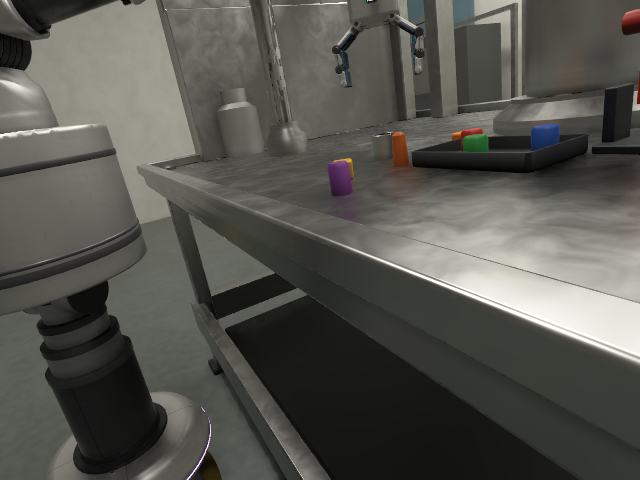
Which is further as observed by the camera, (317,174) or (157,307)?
(157,307)

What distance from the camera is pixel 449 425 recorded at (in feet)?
3.302

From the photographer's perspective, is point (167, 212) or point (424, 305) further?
point (167, 212)

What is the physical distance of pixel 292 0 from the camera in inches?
64.82

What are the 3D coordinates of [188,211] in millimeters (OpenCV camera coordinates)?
(-283, -61, 836)

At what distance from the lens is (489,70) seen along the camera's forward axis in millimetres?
4363

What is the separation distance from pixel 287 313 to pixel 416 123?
0.993m

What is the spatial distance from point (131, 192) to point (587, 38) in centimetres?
516.6

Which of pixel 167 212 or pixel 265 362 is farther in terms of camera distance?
pixel 167 212

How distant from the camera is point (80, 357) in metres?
0.746

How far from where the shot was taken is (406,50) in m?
1.857

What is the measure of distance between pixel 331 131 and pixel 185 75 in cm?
67.3

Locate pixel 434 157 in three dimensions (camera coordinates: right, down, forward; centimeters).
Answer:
(18.4, -13.3, 62.5)

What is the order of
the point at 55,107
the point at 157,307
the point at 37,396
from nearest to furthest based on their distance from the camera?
the point at 37,396, the point at 157,307, the point at 55,107

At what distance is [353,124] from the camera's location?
6.130 feet

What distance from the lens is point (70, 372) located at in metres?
0.748

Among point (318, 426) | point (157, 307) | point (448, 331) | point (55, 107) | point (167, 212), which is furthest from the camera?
point (167, 212)

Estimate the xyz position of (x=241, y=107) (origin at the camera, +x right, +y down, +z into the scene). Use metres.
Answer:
(-0.300, -0.506, 1.483)

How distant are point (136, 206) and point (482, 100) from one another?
4429 millimetres

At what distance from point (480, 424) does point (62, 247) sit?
1.013 m

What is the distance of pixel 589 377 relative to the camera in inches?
5.12

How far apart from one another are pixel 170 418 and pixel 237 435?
52.1cm

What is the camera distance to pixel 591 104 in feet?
2.361
